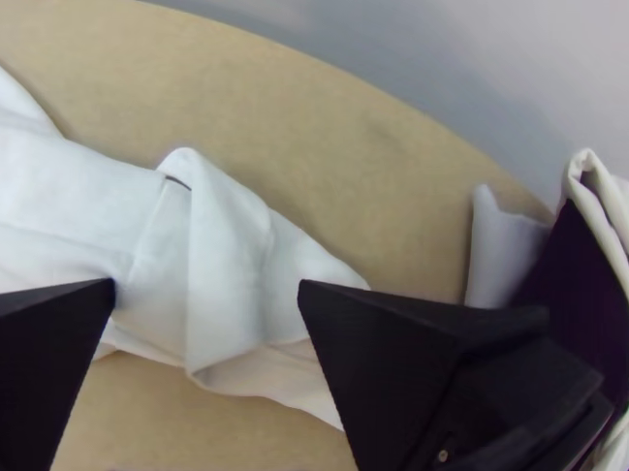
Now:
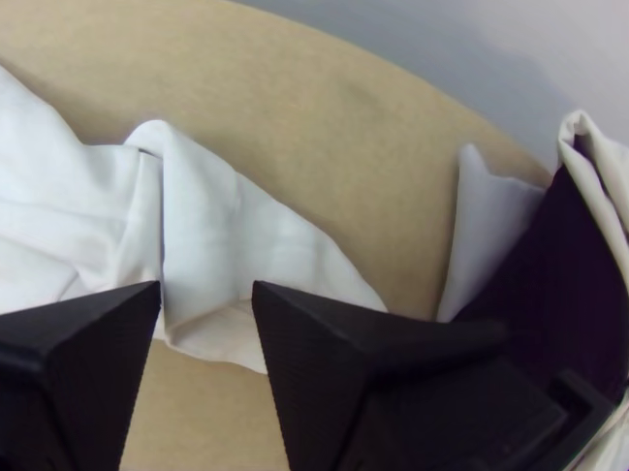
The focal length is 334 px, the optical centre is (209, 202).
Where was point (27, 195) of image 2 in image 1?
[55, 216]
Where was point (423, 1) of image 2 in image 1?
[434, 45]
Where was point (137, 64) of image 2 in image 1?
[169, 90]
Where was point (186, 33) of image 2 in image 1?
[219, 64]
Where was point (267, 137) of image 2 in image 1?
[299, 173]
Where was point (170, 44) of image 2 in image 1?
[202, 73]
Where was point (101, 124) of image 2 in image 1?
[131, 149]
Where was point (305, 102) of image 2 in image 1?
[335, 140]
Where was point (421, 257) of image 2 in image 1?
[439, 291]
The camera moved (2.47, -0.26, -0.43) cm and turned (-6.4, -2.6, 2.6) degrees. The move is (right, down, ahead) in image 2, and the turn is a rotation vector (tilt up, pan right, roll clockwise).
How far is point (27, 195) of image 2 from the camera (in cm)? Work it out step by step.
Match in image 1: (55, 216)
Lens distortion: too large to triangulate
Depth by eye: about 13.9 cm
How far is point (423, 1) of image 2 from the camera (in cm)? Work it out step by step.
Match in image 1: (434, 45)
Lens distortion: too large to triangulate
Depth by eye: about 22.3 cm
